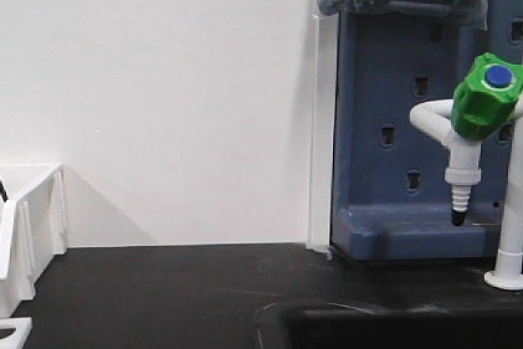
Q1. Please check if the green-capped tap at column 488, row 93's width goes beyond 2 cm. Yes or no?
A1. Yes.

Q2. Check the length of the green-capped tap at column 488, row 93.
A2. 5.5 cm.

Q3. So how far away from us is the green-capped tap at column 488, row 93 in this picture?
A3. 40.2 cm.

